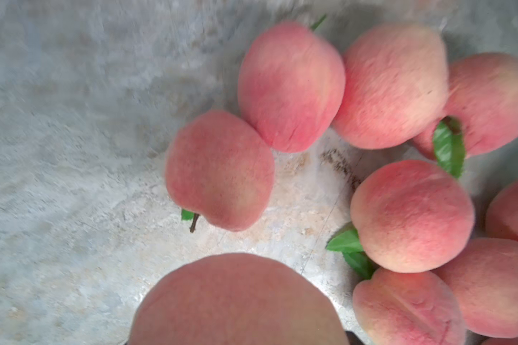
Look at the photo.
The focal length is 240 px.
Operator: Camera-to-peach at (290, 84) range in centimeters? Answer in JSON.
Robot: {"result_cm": 14.5}
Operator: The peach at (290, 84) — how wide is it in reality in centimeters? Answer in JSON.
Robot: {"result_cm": 7.0}
